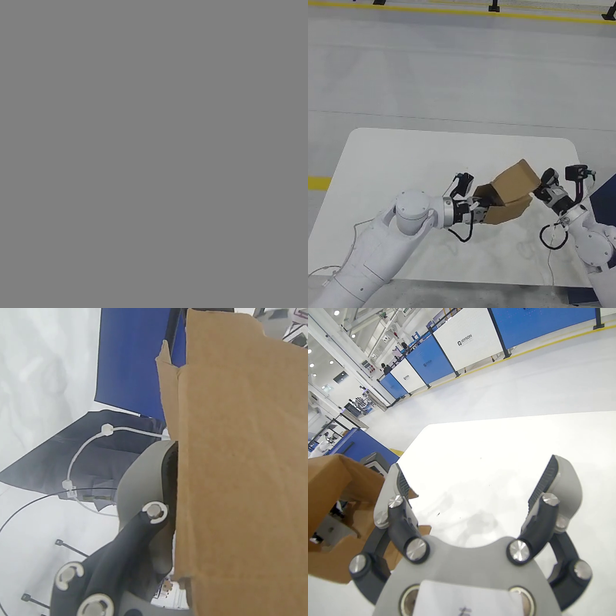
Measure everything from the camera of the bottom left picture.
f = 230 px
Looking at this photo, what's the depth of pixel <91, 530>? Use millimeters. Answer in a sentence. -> From the viewpoint of this photo, pixel <91, 530> is 2962 mm away.
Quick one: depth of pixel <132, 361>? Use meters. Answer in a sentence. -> In this image, the depth of pixel <132, 361> is roughly 0.519 m.
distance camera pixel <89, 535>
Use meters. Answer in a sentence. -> Relative to the camera, pixel <89, 535> sits at a depth of 2.936 m.
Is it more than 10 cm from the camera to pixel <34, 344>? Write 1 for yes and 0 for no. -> 1
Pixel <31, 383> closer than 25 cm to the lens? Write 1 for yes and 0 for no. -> 0
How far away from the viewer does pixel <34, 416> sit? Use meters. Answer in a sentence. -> Pixel <34, 416> is at a depth of 0.352 m.
